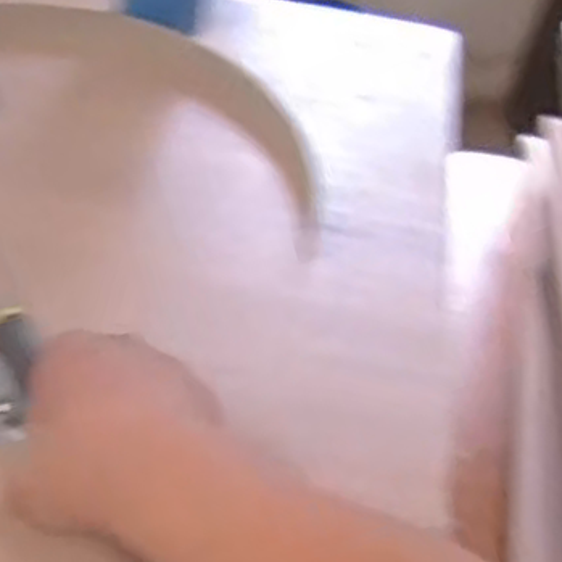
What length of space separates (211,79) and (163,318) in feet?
0.634

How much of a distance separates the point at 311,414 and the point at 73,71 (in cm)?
29.6

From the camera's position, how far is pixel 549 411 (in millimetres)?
866

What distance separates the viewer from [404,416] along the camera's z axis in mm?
579

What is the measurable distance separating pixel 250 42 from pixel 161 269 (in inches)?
8.60

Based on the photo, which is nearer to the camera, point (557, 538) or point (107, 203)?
point (107, 203)

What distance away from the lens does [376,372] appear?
1.964 ft

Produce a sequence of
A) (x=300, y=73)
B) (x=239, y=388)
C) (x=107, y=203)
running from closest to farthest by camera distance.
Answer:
1. (x=239, y=388)
2. (x=107, y=203)
3. (x=300, y=73)

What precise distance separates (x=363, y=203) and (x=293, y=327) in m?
0.103

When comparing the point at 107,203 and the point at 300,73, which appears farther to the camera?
the point at 300,73

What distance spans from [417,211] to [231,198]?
112 millimetres

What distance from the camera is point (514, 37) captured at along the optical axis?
2.142 metres

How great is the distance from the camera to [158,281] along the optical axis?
2.050ft

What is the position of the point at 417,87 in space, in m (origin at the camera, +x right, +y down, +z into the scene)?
(0.092, -0.131, 0.769)

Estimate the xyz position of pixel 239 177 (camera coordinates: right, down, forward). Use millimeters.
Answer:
(-26, -63, 682)

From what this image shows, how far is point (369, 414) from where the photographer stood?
58.1 cm

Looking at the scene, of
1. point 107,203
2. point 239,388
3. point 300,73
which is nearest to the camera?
point 239,388

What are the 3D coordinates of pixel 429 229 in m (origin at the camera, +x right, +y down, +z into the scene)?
(0.087, -0.030, 0.668)

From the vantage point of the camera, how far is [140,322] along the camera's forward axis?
605 millimetres

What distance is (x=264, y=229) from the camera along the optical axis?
0.658 metres

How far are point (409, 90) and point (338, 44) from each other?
0.229ft

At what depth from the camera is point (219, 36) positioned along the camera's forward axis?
30.53 inches
